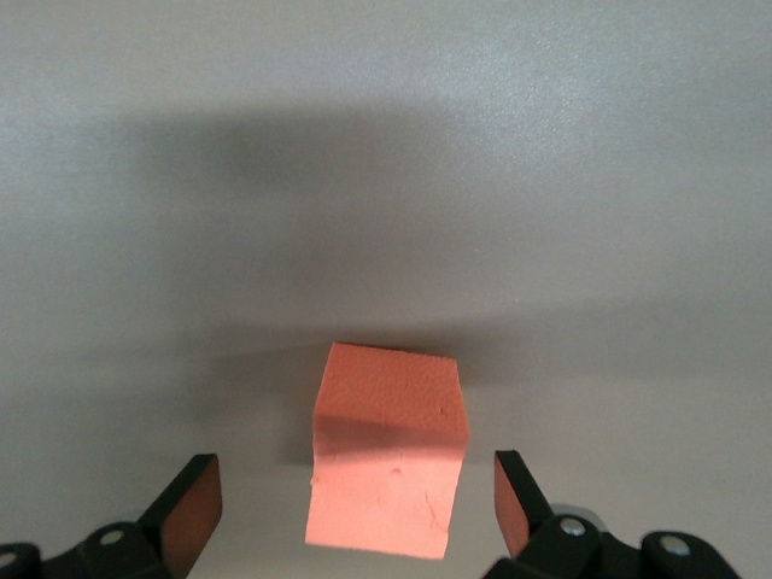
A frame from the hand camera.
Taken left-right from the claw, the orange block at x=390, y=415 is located 0.01 m to the right.
